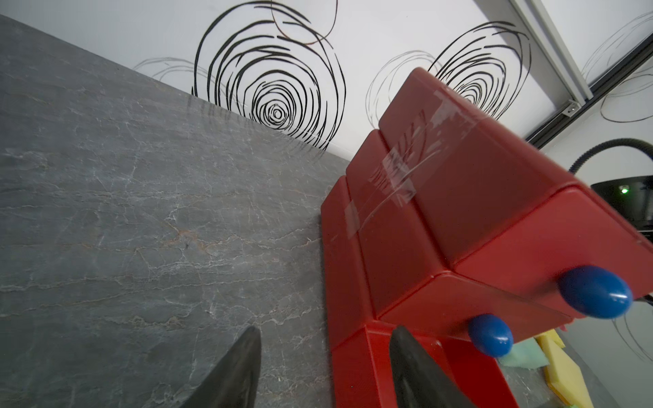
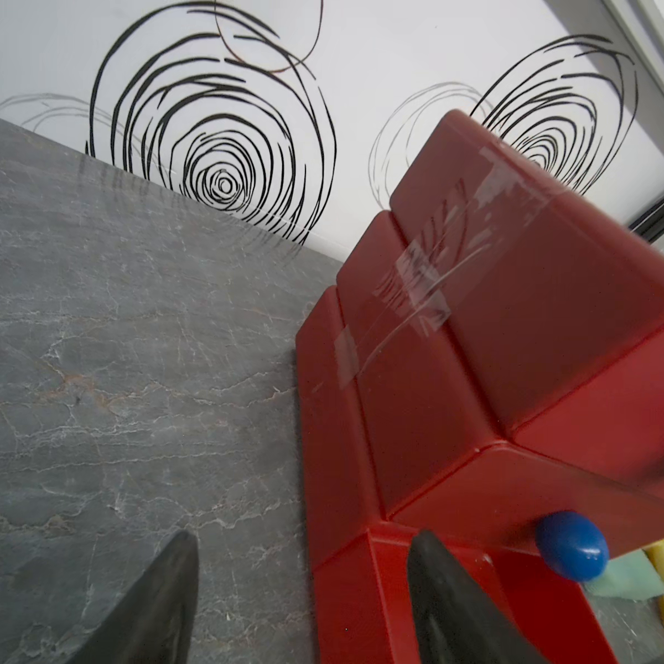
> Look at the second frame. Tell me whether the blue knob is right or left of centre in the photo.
Right.
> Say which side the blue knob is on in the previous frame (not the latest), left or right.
Right.
